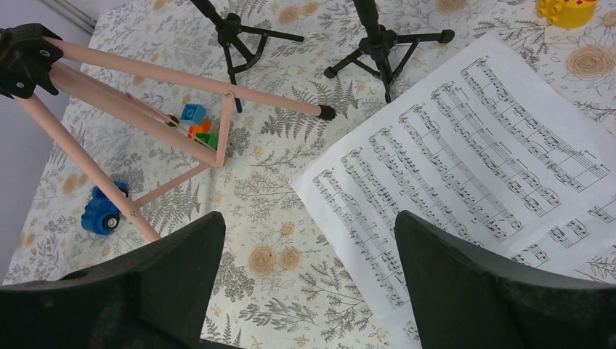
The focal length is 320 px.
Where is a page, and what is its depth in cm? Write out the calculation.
Position in the image: (473, 155)
Endpoints: (342, 261), (578, 113)
Size in the image = sqrt((578 - 342)^2 + (261 - 113)^2) = 279 px
Actual size: about 29.6 cm
Distance = focal length * actual size / size in the image = 320 * 29.6 / 279 = 33.9 cm
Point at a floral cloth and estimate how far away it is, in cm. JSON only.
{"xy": [288, 303], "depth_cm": 38.7}
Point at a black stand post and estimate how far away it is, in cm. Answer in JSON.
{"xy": [383, 39], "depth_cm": 33.7}
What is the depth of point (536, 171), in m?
0.32
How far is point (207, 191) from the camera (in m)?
0.49
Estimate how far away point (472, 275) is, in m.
0.08
